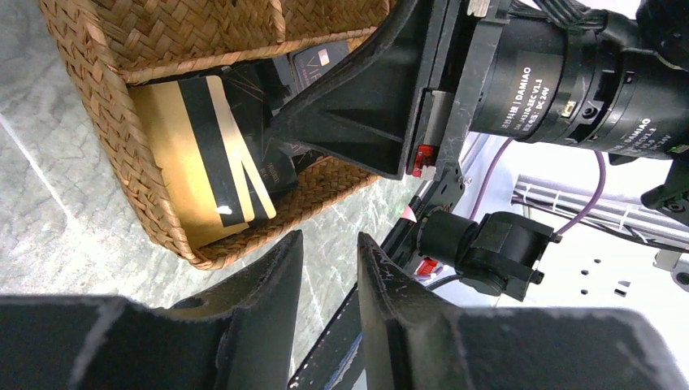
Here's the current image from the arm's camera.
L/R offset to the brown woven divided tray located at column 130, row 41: left: 0.107 m
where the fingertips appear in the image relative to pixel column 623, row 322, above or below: above
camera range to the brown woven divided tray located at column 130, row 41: 0.183 m
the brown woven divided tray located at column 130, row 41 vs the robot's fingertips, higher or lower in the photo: higher
